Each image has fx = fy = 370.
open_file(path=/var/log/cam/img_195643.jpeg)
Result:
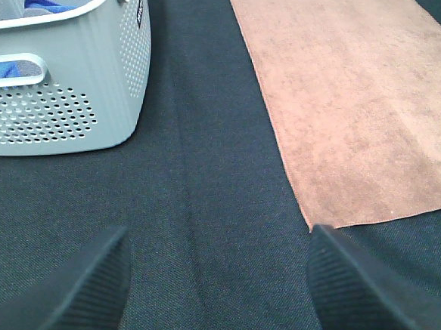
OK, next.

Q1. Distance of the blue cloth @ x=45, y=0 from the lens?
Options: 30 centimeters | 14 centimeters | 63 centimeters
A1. 63 centimeters

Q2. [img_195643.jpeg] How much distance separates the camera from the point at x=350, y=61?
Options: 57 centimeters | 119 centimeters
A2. 57 centimeters

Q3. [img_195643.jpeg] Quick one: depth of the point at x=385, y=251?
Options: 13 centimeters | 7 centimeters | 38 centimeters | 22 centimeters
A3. 38 centimeters

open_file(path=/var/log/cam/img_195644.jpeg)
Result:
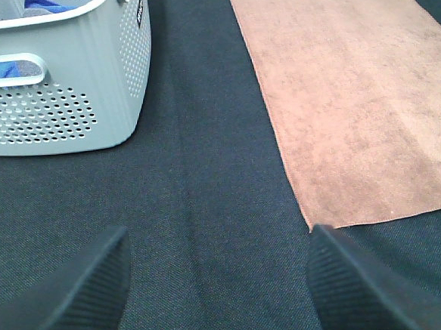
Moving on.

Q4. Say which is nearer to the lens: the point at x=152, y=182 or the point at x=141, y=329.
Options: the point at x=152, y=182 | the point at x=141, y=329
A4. the point at x=141, y=329

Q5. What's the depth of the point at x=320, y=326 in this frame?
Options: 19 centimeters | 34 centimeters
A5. 34 centimeters

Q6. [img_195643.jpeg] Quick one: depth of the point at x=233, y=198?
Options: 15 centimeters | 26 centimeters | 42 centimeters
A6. 42 centimeters

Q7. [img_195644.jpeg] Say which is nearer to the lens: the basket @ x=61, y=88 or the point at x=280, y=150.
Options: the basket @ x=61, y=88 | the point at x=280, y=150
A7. the basket @ x=61, y=88

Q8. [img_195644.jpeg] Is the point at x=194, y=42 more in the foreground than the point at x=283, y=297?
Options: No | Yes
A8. No

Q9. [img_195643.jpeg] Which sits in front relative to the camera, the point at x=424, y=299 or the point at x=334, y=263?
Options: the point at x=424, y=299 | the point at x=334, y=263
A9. the point at x=424, y=299

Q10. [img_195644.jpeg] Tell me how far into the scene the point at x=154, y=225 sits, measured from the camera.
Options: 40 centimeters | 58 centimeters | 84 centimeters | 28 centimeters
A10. 40 centimeters

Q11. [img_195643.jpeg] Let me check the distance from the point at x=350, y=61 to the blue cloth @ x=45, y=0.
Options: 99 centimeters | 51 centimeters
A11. 51 centimeters

